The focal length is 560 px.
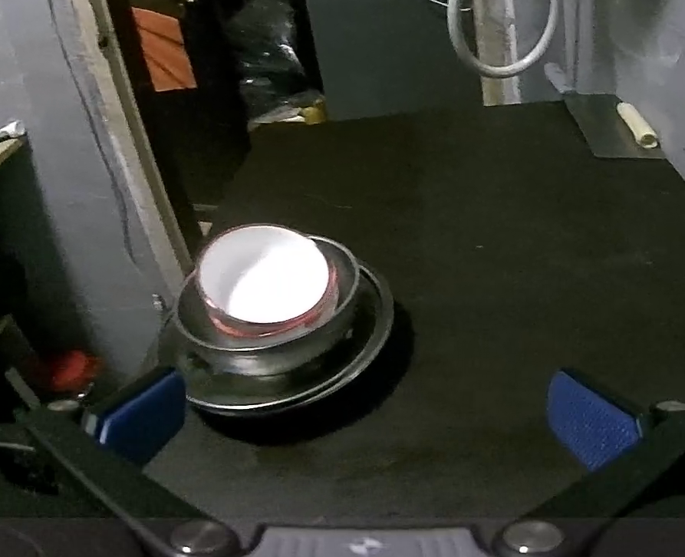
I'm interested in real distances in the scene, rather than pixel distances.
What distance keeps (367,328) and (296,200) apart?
252 millimetres

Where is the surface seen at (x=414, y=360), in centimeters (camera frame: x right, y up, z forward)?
(4.7, -5.4, 37.2)

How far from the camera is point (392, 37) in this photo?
4.068 feet

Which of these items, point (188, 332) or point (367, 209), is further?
point (367, 209)

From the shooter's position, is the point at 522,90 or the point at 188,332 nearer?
the point at 188,332

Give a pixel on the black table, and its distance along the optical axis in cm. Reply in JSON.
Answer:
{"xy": [552, 239], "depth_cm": 44.7}

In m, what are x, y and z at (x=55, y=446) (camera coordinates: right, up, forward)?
(-0.043, -0.026, 0.075)

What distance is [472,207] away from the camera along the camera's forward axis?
50.7 cm

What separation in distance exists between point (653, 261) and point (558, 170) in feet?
0.54

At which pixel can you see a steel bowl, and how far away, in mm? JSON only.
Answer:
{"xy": [268, 354], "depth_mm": 333}

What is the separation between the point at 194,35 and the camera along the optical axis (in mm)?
1644

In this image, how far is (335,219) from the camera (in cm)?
53.4

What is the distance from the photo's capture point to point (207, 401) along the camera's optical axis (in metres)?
0.33

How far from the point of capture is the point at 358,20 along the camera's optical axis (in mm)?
1220

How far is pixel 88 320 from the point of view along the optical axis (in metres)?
1.33

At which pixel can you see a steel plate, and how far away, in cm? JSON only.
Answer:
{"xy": [368, 347], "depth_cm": 34.6}

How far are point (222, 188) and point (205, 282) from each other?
5.459 feet

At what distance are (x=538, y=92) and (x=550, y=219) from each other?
53.5 cm

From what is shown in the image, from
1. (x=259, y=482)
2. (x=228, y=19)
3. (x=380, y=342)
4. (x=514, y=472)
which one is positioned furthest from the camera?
(x=228, y=19)

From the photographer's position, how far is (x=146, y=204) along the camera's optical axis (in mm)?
1130
